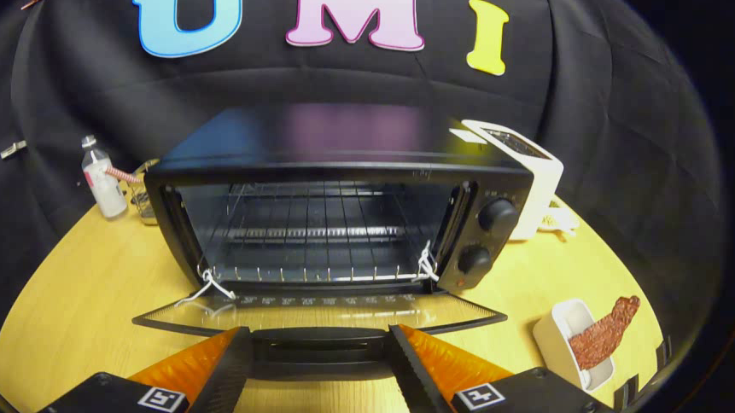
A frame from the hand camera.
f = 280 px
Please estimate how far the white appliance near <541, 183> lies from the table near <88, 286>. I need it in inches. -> 27.1 inches.
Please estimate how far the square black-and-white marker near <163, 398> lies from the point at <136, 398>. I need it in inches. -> 0.4 inches.
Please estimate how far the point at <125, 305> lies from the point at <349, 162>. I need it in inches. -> 12.9 inches.
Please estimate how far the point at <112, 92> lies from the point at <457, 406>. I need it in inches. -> 35.2 inches.
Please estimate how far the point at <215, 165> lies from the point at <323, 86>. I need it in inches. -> 22.3 inches.
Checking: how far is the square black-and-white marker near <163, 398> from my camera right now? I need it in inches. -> 1.9 inches.
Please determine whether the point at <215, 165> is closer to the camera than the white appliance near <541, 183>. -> Yep.
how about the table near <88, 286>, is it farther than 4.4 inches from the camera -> Yep.
